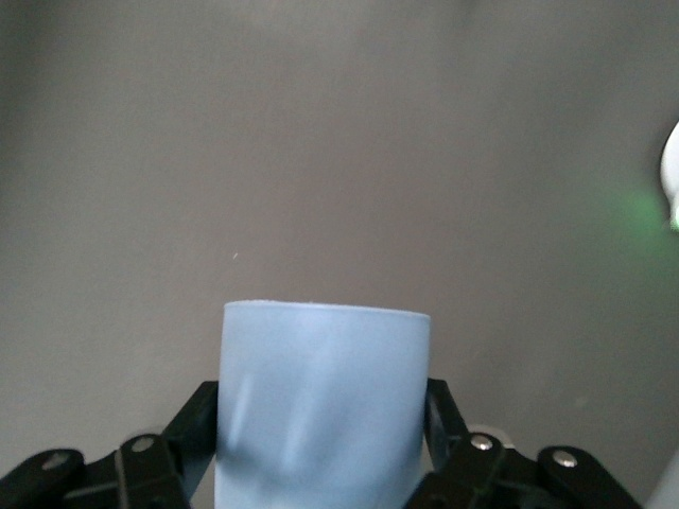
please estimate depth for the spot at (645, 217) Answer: 20.5 inches.
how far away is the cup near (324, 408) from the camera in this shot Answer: 4.4 inches.
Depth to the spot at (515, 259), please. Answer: 21.0 inches.
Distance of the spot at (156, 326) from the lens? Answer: 21.9 inches.
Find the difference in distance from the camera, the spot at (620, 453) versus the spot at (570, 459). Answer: 19.6 inches.
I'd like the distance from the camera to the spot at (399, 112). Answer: 19.4 inches.
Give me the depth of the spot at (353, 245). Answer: 20.9 inches.
